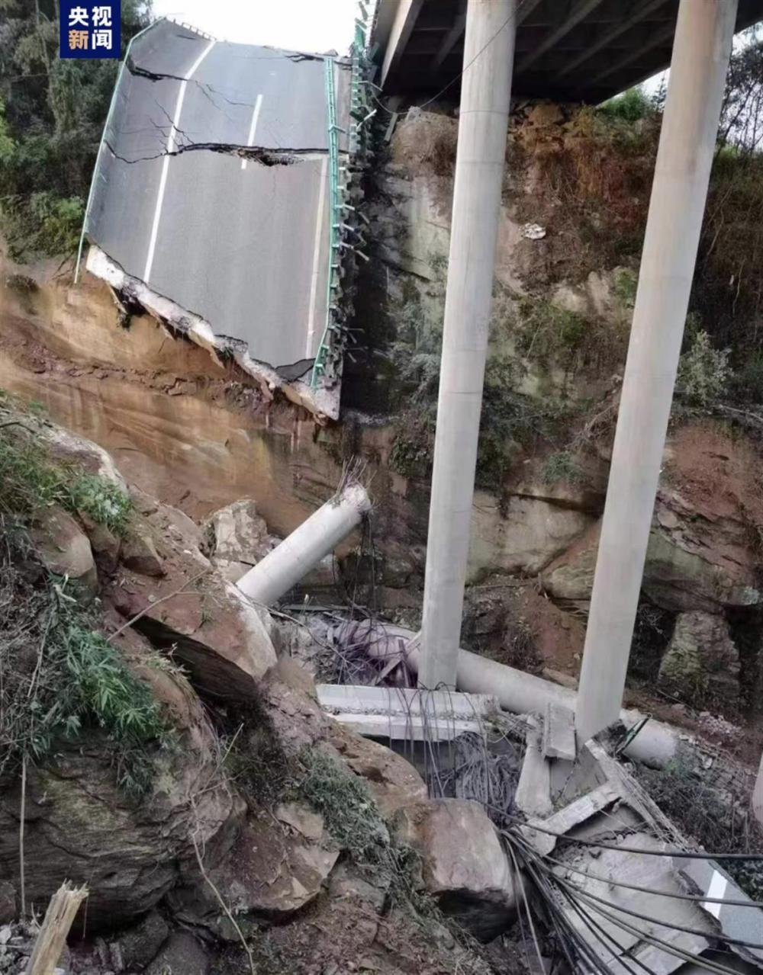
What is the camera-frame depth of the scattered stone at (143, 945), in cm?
327.9
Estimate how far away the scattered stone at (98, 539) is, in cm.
386.9
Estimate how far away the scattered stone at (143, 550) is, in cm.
403.1
